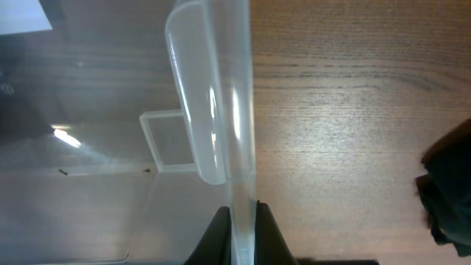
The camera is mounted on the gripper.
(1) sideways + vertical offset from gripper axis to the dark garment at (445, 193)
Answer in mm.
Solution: 222 mm right / 91 mm down
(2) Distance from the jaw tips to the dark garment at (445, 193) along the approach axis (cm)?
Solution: About 12.9 cm
